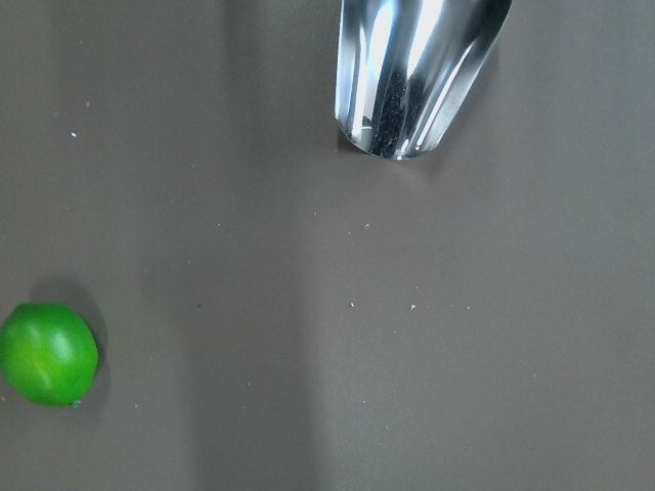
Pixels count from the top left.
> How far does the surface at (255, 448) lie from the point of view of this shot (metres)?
0.332 metres
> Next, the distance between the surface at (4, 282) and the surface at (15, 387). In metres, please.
0.082 metres
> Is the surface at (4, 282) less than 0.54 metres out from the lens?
Yes
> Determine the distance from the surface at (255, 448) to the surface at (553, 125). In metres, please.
0.297 metres
